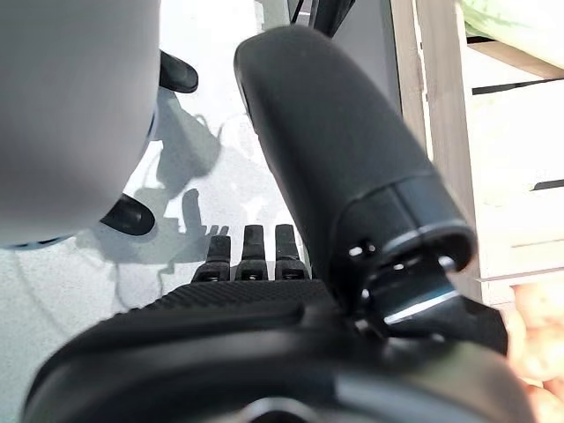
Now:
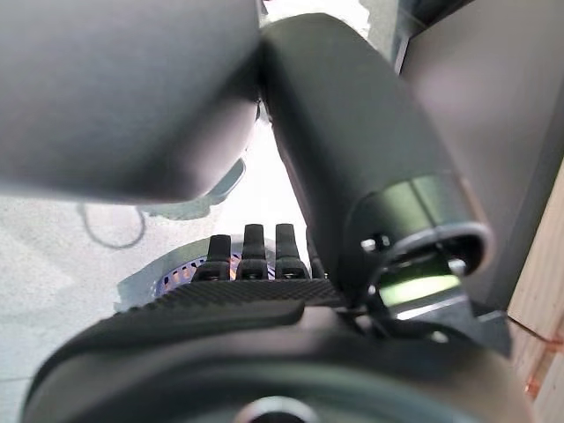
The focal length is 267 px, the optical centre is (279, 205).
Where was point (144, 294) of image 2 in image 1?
hidden
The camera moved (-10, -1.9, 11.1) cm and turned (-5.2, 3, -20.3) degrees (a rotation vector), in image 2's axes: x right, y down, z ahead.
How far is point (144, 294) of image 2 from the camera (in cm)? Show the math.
In image 1: hidden, so can't triangulate
Estimated depth ≈ 47.7 cm
